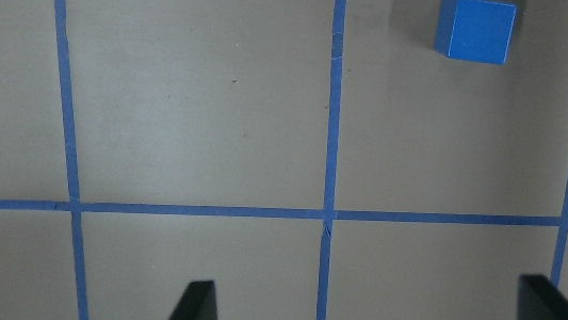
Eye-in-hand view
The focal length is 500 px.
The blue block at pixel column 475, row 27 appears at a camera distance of 40 cm.
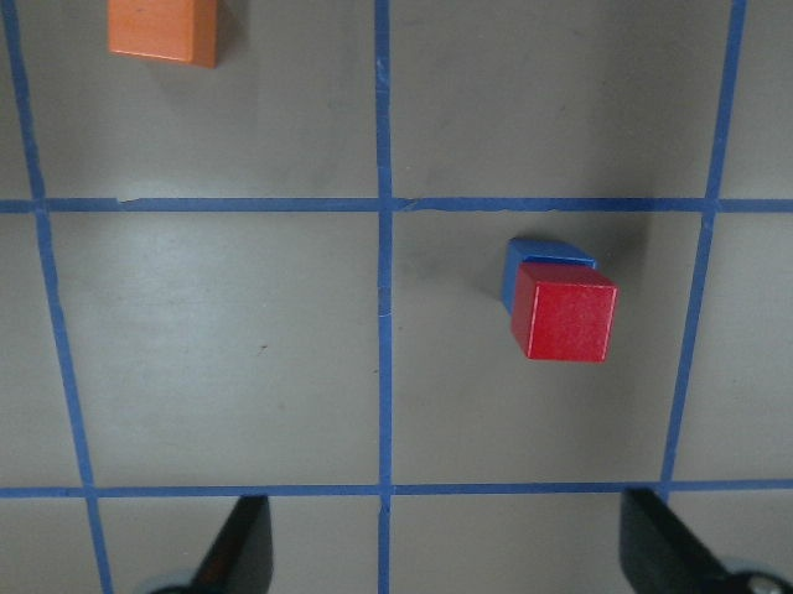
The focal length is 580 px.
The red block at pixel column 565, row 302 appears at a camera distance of 34 cm.
